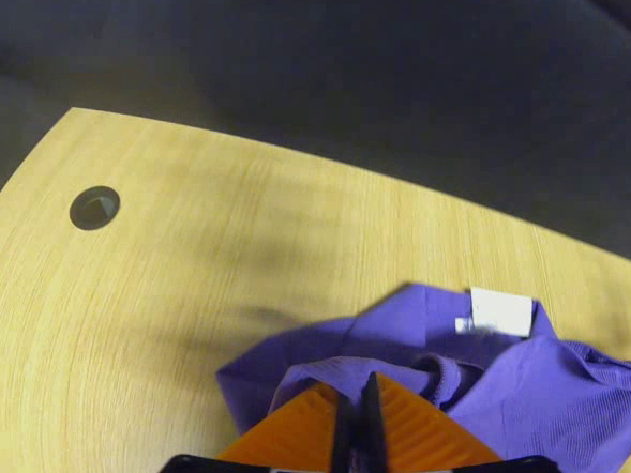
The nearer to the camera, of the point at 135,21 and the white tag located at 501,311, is the point at 135,21.
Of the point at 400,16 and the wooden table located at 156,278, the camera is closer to the point at 400,16.
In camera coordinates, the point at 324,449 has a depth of 8.4 cm.
